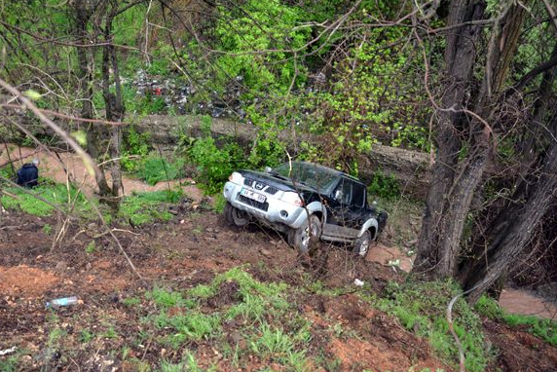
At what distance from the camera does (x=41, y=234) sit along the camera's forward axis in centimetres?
767

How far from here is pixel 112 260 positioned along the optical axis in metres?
6.56

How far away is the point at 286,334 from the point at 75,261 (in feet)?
10.4

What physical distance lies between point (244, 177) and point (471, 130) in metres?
4.68

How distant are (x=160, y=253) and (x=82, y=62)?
3.26m

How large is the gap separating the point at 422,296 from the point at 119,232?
454cm

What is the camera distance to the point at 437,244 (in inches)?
277

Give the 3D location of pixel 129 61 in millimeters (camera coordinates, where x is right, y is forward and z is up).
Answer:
(-3923, 13484, 3259)

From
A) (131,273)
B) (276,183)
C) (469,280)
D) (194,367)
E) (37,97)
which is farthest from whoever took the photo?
(276,183)

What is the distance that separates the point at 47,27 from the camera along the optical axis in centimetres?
835

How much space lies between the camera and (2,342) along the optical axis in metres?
4.08

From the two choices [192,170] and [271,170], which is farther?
[192,170]

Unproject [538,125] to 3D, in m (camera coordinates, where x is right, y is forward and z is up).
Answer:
(3.51, 6.91, 0.82)

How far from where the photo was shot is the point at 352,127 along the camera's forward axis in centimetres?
1234

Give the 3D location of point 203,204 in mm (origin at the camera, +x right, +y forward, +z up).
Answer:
(-1816, 12354, -434)

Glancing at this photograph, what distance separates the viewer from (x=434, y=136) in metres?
6.93

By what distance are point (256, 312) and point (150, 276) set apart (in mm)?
1822

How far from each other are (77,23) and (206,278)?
4540mm

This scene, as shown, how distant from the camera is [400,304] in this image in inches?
260

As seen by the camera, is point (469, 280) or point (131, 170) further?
point (131, 170)

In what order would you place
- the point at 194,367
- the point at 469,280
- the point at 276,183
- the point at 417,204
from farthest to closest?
the point at 417,204 > the point at 276,183 > the point at 469,280 > the point at 194,367

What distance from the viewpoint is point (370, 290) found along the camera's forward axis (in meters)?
7.33

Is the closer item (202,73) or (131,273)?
(131,273)
